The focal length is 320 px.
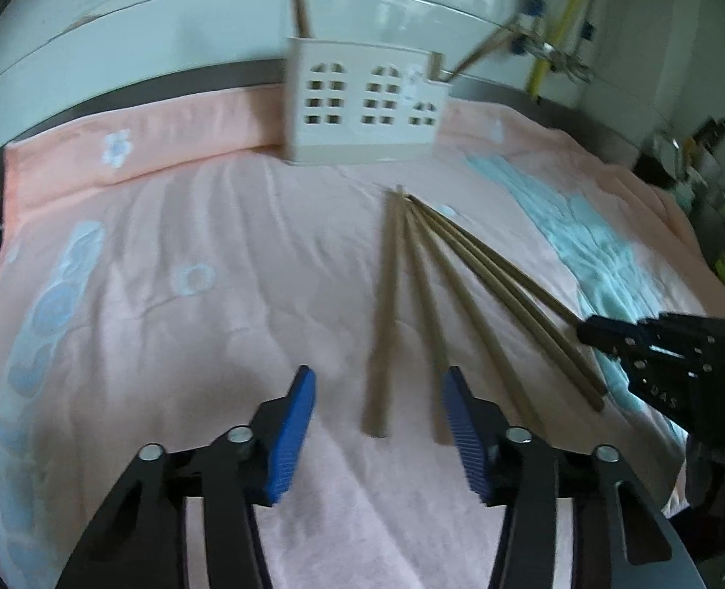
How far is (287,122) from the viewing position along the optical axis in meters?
0.295

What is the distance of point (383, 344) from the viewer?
177 mm

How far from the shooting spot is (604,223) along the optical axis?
343 millimetres

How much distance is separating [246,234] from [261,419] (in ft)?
0.589

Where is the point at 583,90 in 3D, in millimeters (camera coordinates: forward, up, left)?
(470, 466, -492)

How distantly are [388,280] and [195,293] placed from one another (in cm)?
12.9

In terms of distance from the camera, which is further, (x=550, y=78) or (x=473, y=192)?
(x=550, y=78)

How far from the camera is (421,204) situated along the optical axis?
0.277 meters

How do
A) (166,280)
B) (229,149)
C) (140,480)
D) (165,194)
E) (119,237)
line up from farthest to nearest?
1. (229,149)
2. (165,194)
3. (119,237)
4. (166,280)
5. (140,480)

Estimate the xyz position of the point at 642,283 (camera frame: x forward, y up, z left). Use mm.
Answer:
(264, 13, -329)

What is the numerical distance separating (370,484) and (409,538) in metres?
0.032

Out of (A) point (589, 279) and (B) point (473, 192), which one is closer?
(A) point (589, 279)

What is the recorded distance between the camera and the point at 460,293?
0.211 m

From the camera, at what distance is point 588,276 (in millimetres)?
244

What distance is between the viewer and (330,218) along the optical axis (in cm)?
25.7

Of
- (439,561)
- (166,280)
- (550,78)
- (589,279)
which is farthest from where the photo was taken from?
(550,78)

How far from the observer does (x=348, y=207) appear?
27.1cm

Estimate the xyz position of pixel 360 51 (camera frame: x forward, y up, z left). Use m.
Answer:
(0.244, 0.240, 0.005)

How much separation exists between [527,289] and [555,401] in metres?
0.098

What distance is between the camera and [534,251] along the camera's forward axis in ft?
0.868

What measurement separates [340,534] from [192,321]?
142 mm
